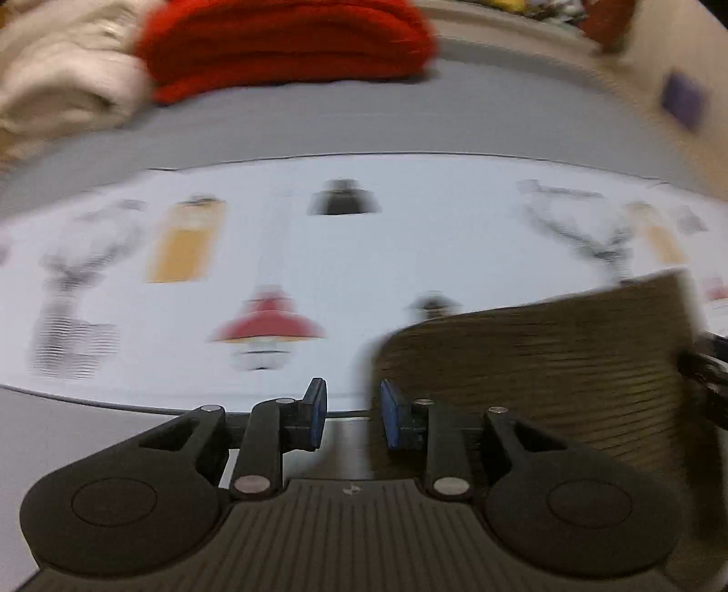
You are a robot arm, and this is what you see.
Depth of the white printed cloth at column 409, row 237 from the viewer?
11.5 in.
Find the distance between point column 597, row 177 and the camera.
14.4 in.
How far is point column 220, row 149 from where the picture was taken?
15.6 in.
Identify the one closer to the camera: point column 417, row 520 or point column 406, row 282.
Point column 417, row 520.
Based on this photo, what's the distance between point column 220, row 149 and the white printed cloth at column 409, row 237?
11.5 in.
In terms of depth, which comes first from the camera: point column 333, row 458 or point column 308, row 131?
Point column 333, row 458.
